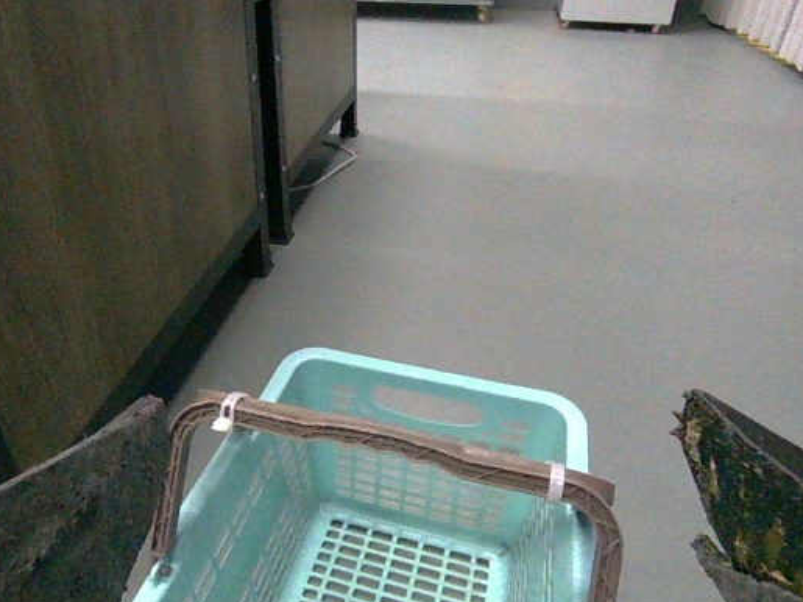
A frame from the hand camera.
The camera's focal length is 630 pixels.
Getting the TCP in line with the handle seen at 587,492 takes 121 millimetres right and 206 millimetres down.
The forward offset of the handle seen at 587,492 from the gripper's fingertips along the approach axis is 163 millimetres.
